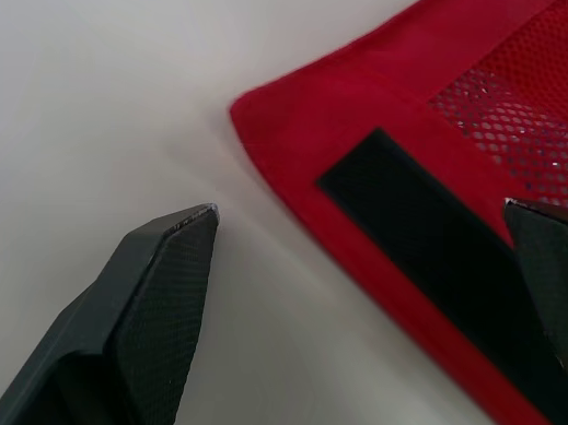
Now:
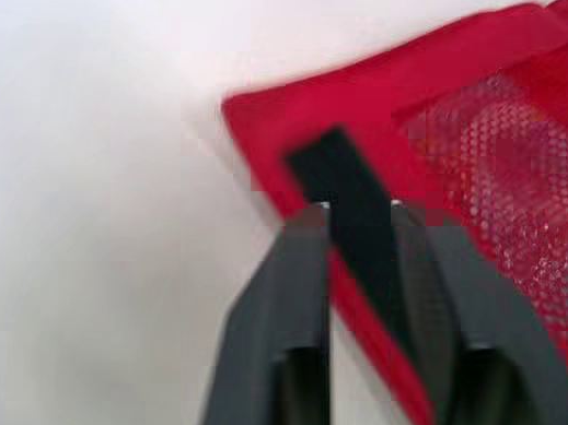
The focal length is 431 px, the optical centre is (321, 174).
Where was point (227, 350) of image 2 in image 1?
on the gripper
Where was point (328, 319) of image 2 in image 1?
on the gripper
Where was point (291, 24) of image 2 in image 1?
out of view
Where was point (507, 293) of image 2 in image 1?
on the gripper
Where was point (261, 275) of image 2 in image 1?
on the gripper
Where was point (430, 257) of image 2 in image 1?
on the gripper
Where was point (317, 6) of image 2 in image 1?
out of view
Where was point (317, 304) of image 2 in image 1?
on the gripper
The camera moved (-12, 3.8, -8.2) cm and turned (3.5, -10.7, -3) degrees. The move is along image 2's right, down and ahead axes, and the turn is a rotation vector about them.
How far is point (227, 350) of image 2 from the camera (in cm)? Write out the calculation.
Same point in image 1: it moves with the camera, so can't triangulate
Estimated depth ≈ 6.1 cm
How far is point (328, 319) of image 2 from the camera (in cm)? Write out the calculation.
Same point in image 1: it moves with the camera, so can't triangulate
Estimated depth ≈ 6.4 cm
